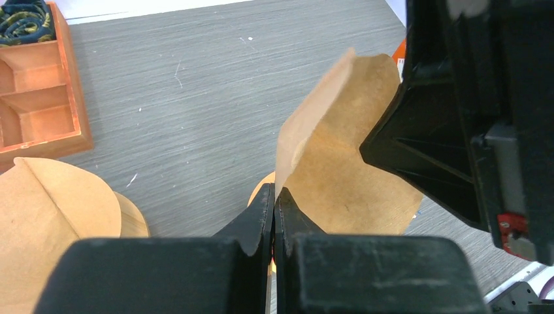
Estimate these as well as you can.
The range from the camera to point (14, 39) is 41.6 cm.
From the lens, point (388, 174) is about 16.7 cm away.
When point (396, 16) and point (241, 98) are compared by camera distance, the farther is point (396, 16).
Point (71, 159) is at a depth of 41.1 cm.
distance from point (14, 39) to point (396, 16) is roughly 76.7 cm
